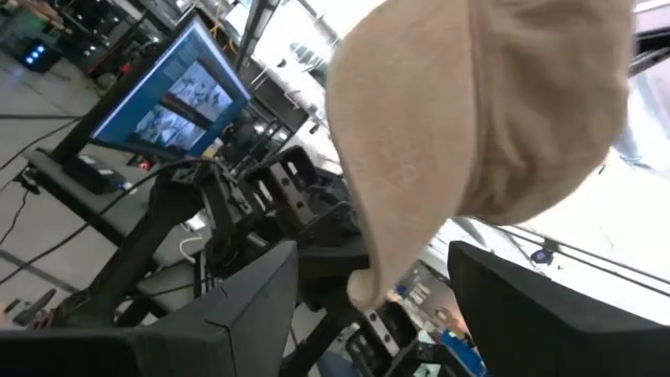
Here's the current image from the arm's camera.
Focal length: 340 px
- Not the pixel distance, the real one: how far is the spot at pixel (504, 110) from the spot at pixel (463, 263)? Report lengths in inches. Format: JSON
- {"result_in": 3.8}
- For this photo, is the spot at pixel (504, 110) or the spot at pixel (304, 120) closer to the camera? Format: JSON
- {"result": "spot at pixel (504, 110)"}
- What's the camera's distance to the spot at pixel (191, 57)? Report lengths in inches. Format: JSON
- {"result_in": 37.7}
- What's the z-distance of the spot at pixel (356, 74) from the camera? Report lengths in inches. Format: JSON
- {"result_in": 5.1}
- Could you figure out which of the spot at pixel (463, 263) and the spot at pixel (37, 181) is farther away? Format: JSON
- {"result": "spot at pixel (37, 181)"}
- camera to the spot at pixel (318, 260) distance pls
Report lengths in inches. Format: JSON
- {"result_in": 8.4}
